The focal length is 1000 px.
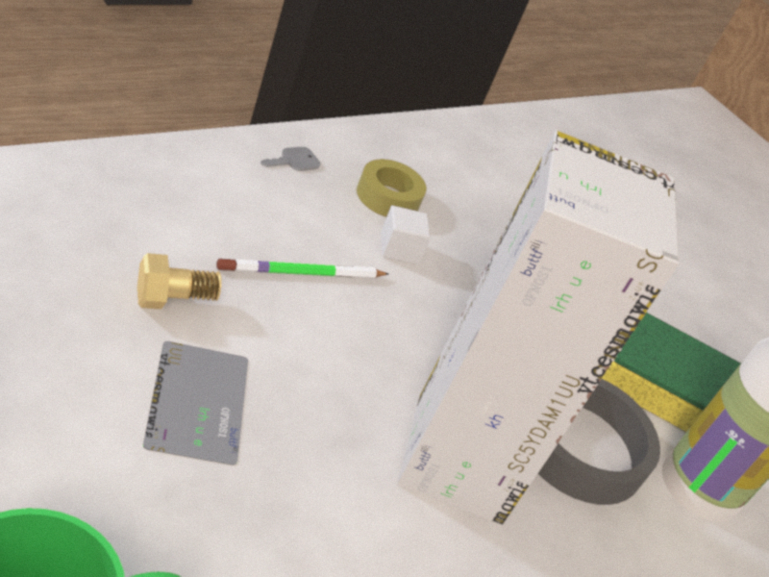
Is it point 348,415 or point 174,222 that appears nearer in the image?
point 348,415

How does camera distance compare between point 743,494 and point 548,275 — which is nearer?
point 548,275

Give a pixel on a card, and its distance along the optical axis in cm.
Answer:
(197, 404), 59.5 cm

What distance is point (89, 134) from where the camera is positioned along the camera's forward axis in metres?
2.316

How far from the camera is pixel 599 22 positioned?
12.481ft

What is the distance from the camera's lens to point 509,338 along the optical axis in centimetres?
51.5

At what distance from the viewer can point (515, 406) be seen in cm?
54.2

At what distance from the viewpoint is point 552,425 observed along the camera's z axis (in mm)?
545

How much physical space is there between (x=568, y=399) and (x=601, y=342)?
0.141 ft

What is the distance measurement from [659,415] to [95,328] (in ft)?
1.292

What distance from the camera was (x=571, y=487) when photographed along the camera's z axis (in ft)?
2.075

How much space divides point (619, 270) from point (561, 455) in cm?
18.8

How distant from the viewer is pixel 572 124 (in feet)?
3.328

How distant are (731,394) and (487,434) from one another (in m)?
0.170

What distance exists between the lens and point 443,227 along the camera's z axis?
31.91 inches

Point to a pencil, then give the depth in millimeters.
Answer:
(298, 268), 706 millimeters

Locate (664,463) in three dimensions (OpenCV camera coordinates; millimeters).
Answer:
(191, 119, 684)

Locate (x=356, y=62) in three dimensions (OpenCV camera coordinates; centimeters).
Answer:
(-6.5, -52.3, 231.9)

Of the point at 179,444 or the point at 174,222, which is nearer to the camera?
the point at 179,444
